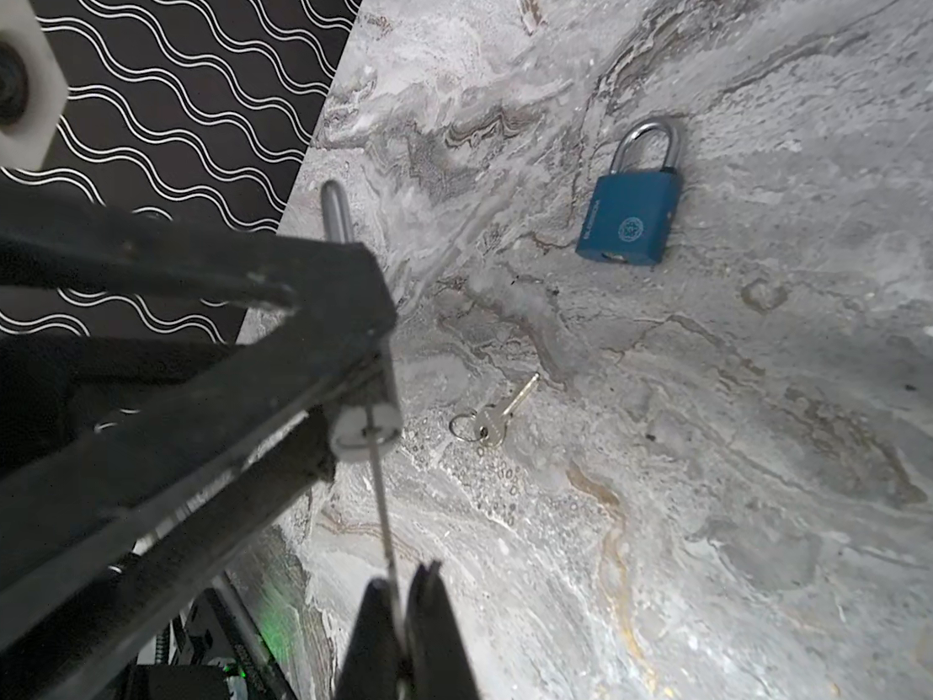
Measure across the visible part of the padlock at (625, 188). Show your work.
Real size ≈ 3.5 cm
Edge pixels: (597, 181), (676, 203)
Apparent size = √((676 - 597)² + (203 - 181)²) = 82 px
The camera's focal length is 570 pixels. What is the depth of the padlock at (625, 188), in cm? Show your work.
Distance from the camera = focal length · real size / apparent size = 570 · 3.5 / 82 = 24.3 cm
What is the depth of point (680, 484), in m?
0.196
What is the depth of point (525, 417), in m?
0.258
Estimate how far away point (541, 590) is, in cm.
22.3
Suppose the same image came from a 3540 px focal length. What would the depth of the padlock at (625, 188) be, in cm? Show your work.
Distance from the camera = focal length · real size / apparent size = 3540 · 3.5 / 82 = 151.1 cm
